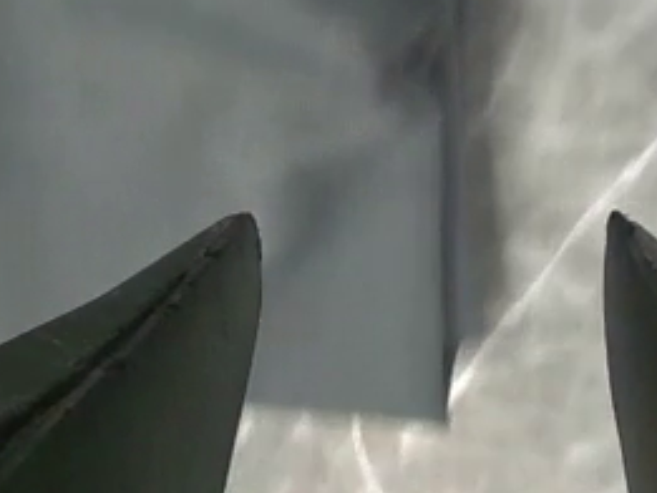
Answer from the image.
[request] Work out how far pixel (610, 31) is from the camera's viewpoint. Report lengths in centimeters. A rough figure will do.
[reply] roughly 22 centimeters
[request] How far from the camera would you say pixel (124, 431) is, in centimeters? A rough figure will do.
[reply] roughly 10 centimeters
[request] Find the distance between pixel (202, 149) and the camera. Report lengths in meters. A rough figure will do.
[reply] roughly 0.25 meters
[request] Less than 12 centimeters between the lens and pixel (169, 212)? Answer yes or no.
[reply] no
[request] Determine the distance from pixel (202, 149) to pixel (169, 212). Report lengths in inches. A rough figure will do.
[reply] roughly 1 inch
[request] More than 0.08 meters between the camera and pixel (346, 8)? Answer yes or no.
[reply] yes
